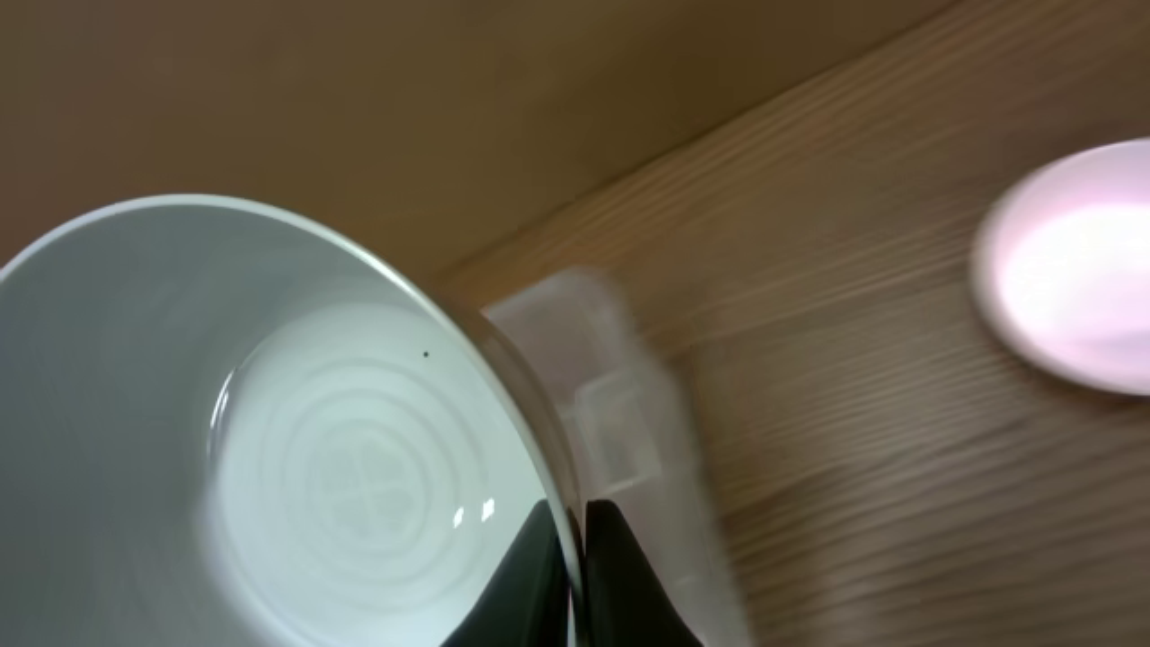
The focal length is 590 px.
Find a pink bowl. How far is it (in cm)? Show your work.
Pixel: (1064, 236)
Opposite edges: (1061, 160), (1061, 374)
Span in pixels = 374 - 160 = 214 px
True span ≈ 10.4 cm
Depth = focal length * true span / span in pixels = 590 * 10.4 / 214 = 28.7 cm
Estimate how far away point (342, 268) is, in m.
0.13
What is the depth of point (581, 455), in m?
0.41
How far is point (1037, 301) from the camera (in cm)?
29.5
